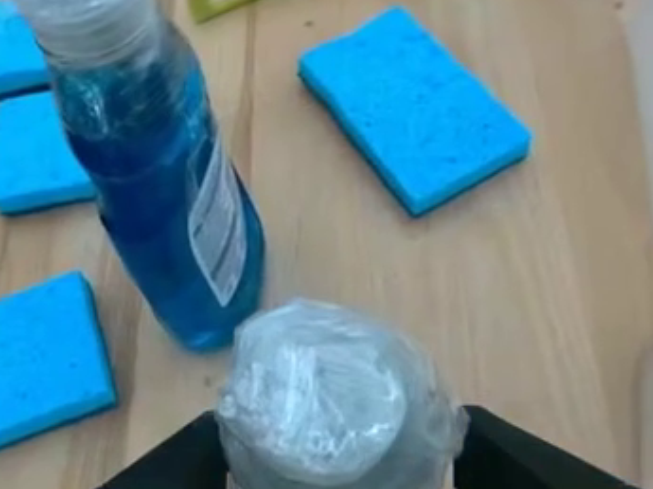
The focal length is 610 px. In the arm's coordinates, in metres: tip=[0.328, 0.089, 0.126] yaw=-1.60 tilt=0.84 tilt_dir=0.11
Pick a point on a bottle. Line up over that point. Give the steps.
Bottle: pixel (129, 88)
Spot straight below the gripper: (336, 431)
Offset right in the image ≈ -0.045 m
Offset up in the image ≈ 0.085 m
Image right, in the arm's axes = (cos(yaw), sin(yaw)) = (cos(-1.60), sin(-1.60)) = (-0.029, -1.000)
Image up, in the arm's axes = (-sin(yaw), cos(yaw)) = (1.000, -0.029)
Move = offset right · image right + offset up · image up = -0.045 · (-0.029, -1.000) + 0.085 · (1.000, -0.029) = (0.086, 0.043) m
Goal = tip + move = (0.328, 0.089) + (0.086, 0.043) = (0.414, 0.132) m
Length of the move = √(0.086² + 0.043²) = 0.096 m
Lined up already (within 0.02 m)? 0.096 ≥ 0.02, so no
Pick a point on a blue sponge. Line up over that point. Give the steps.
Blue sponge: pixel (432, 127)
Spot straight below the gripper: (336, 431)
Offset right in the image ≈ 0.043 m
Offset up in the image ≈ 0.173 m
Image right, in the arm's axes = (cos(yaw), sin(yaw)) = (cos(-1.60), sin(-1.60)) = (-0.029, -1.000)
Image up, in the arm's axes = (-sin(yaw), cos(yaw)) = (1.000, -0.029)
Move = offset right · image right + offset up · image up = 0.043 · (-0.029, -1.000) + 0.173 · (1.000, -0.029) = (0.172, -0.048) m
Goal = tip + move = (0.328, 0.089) + (0.172, -0.048) = (0.500, 0.041) m
Length of the move = √(0.172² + (-0.048)²) = 0.179 m
Lined up already (within 0.02 m)? 0.179 ≥ 0.02, so no
